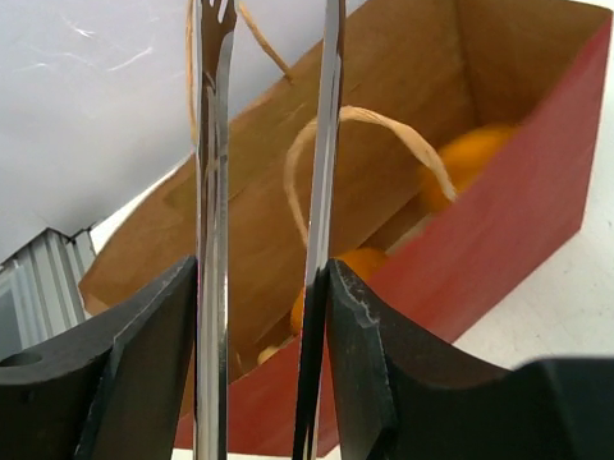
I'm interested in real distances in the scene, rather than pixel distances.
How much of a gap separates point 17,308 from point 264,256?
48.4cm

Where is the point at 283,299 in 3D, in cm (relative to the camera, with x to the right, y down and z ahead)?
(-2.2, 6.3, 46.1)

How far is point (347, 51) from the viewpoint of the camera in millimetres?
326

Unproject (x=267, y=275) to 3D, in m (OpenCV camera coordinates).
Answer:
(-0.033, 0.038, 0.424)

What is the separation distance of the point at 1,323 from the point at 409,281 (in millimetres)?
651

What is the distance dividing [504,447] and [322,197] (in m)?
0.11

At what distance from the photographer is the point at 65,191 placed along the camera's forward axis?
674mm

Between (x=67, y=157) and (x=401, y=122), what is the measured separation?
45.5 centimetres

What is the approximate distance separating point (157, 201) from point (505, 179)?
0.684ft

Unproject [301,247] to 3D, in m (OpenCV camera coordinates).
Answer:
(-0.005, 0.014, 0.429)

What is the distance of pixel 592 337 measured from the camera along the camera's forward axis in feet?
1.41

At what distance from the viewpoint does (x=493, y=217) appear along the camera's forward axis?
1.001 ft

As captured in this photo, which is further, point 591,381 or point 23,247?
point 23,247

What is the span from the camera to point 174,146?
27.80 inches

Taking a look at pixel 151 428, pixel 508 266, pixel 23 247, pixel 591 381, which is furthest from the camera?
pixel 23 247

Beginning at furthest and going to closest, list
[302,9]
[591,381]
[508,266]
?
[302,9]
[508,266]
[591,381]

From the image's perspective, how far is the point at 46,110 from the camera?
575mm

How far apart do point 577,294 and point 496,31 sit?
0.25 m

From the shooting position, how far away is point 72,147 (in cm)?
62.8

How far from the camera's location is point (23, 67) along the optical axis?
52.6 centimetres

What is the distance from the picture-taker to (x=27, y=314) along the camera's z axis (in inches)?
26.88

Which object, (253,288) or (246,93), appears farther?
(246,93)

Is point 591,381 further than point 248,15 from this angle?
No
